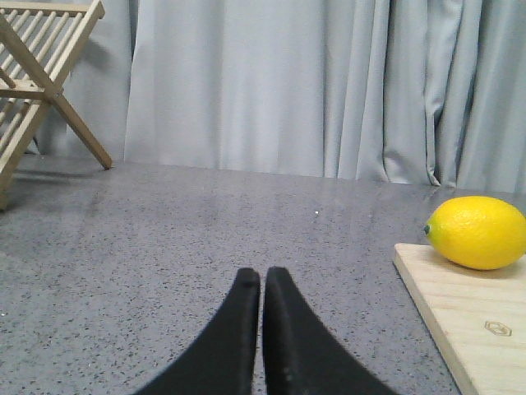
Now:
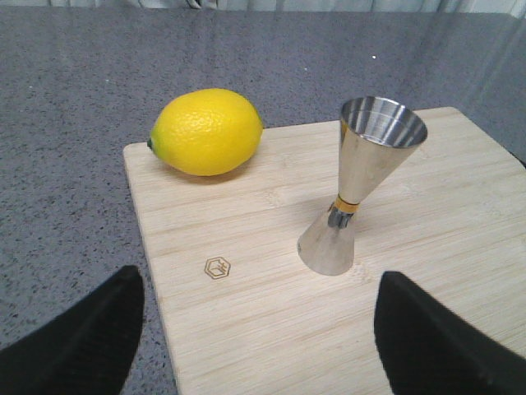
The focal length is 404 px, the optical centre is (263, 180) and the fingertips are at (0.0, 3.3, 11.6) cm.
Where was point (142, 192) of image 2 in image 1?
[415, 270]
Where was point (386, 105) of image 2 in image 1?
out of view
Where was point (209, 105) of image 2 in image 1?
[483, 202]
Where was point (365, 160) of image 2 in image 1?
out of view
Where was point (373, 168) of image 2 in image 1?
out of view
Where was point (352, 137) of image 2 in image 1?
out of view
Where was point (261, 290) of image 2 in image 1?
out of view
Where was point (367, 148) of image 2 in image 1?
out of view
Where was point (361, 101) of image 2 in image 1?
out of view
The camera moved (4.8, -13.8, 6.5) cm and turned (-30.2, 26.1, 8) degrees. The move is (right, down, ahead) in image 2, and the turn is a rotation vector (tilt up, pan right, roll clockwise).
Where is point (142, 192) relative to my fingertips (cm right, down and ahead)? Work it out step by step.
Same point in image 1: (415, 270)
Lens distortion: small
Without the rotation = (415, 270) rotated by (30.2, -26.1, -8) degrees = (218, 41)
Shift in y = 41 - 192 = -151 px
Pixels from centre = 41 - 180 = -139 px
Depth = (focal length * move down - pixels from centre * move ahead) / shift = (404 * (-13.8) - (-139) * 6.5) / (-151) = (-5575.2 - (-903.5)) / (-151) = -4671.7 / (-151) = 30.9 cm
Right of the camera = (x - centre x) * depth / focal length = (142 - 263) * 30.9 / 404 = -9.3 cm
Down from the camera = (y - centre y) * depth / focal length = (192 - 180) * 30.9 / 404 = 0.9 cm
Offset = (right, down, depth) - fingertips = (-9.3, 0.9, 30.9) - (0.0, 3.3, 11.6) = (-9.3, -2.4, 19.3) cm
If I closed now, would that point be between the fingertips? no
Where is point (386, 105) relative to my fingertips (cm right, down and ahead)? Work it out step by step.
Same point in image 1: out of view, so can't triangulate
Depth ~ 22.5 cm
Right of the camera = (x - centre x) * depth / focal length = (386 - 263) * 22.5 / 404 = 6.9 cm
Down from the camera = (y - centre y) * depth / focal length = (105 - 180) * 22.5 / 404 = -4.2 cm
Offset = (right, down, depth) - fingertips = (6.9, -4.2, 22.5) - (0.0, 3.3, 11.6) = (6.9, -7.5, 10.9) cm
If I closed now, would that point be between the fingertips? no
